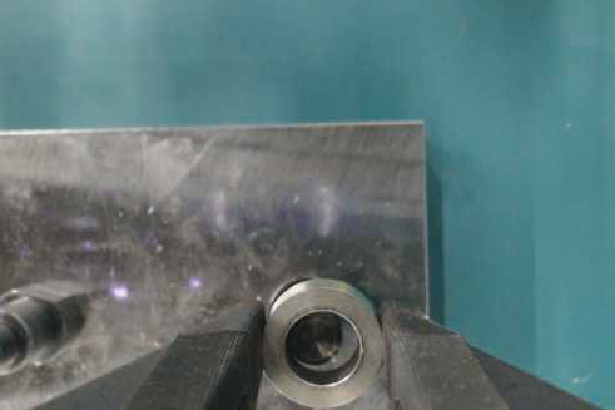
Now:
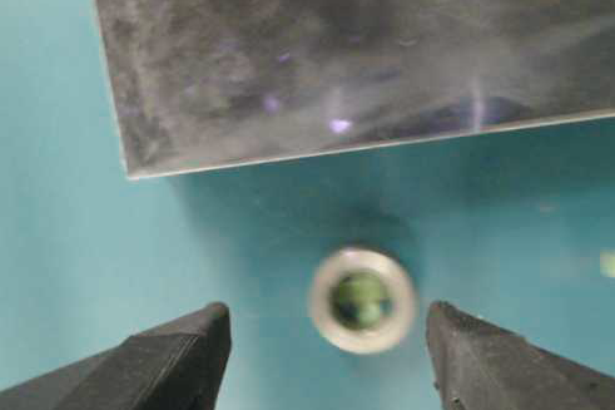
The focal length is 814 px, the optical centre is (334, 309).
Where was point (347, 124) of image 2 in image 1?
out of view
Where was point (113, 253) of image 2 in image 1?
out of view
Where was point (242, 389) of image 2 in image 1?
out of view
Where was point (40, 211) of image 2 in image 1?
out of view
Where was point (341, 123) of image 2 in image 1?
out of view
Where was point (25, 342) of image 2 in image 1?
out of view
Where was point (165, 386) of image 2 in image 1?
on the gripper
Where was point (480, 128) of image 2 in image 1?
out of view
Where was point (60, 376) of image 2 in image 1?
on the gripper
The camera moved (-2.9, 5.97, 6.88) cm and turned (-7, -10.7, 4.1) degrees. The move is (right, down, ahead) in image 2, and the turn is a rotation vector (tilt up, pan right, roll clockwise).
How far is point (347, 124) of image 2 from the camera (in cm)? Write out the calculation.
In image 1: out of view, so can't triangulate
Depth by eye ≈ 16.9 cm
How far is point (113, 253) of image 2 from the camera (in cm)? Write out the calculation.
In image 1: out of view, so can't triangulate
Depth by eye ≈ 20.5 cm
